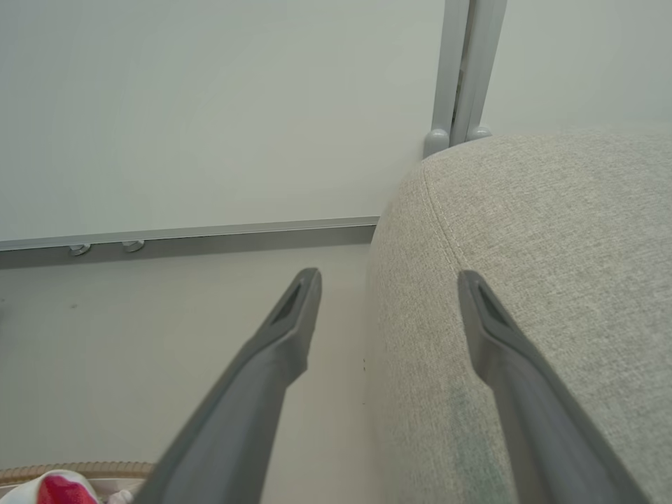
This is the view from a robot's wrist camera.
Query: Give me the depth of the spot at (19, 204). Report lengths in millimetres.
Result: 613mm
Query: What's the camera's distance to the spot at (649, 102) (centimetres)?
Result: 49.3cm
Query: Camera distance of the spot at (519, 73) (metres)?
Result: 0.480m
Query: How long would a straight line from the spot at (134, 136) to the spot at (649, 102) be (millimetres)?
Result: 795mm
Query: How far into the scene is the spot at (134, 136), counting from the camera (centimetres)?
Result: 54.3cm
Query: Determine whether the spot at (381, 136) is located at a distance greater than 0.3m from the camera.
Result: yes
